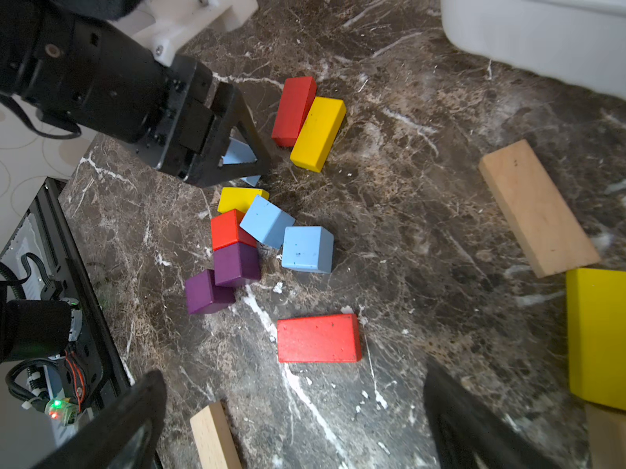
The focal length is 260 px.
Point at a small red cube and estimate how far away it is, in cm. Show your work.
Pixel: (228, 230)
Edges: (232, 210), (234, 243)
Apparent size = sqrt((234 - 232)**2 + (243 - 210)**2) = 33 px
Physical size ~ 2.9 cm
Distance from the camera = focal length * physical size / apparent size = 260 * 2.9 / 33 = 22.8 cm
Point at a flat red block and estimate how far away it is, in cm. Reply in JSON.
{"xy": [317, 338], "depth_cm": 19.0}
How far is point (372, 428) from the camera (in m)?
0.17
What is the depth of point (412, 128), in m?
0.21
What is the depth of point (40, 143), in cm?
46.7
